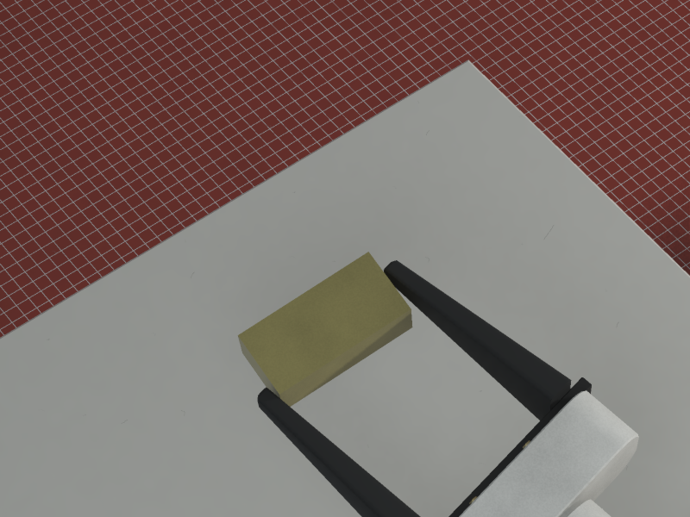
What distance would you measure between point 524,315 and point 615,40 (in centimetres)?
128.8

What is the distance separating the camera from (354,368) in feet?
4.094

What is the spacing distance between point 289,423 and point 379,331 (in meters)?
0.058

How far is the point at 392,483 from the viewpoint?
120.9cm

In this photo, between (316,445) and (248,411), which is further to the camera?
(248,411)

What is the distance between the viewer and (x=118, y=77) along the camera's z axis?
2478mm

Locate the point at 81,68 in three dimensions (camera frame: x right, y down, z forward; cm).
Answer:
(-27.1, -19.6, 248.4)

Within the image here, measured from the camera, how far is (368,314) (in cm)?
107.6

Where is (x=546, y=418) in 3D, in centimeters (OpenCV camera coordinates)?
(8.8, 7.0, 105.8)

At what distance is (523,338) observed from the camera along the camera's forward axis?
49.62 inches

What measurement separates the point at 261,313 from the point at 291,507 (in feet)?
0.385

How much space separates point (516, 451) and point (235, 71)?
1471mm

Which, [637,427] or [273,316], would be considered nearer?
[273,316]

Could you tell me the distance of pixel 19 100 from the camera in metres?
2.458

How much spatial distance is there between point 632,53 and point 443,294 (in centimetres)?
146.9

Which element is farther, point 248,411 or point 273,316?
point 248,411

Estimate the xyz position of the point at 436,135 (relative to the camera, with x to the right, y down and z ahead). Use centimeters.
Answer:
(5.1, -6.8, 133.7)

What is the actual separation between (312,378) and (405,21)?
4.882ft

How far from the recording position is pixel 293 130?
8.010 feet

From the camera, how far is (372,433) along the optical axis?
4.020 ft

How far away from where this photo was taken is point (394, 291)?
3.541ft
